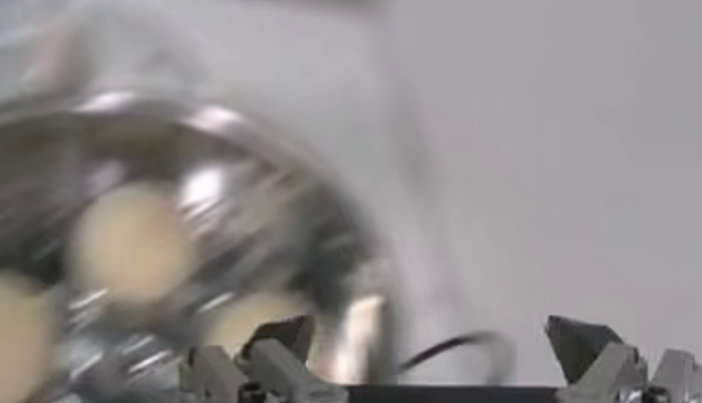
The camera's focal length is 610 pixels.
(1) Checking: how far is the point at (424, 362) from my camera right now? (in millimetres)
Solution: The range from the camera to the point at (424, 362) is 592 millimeters.
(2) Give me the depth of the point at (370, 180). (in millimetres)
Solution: In camera coordinates, the point at (370, 180) has a depth of 705 millimeters.
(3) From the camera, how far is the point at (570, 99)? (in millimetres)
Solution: Seen from the camera, the point at (570, 99) lies at a depth of 472 millimeters.
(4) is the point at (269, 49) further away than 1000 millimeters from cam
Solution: No
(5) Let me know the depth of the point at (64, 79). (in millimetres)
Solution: In camera coordinates, the point at (64, 79) has a depth of 597 millimeters.
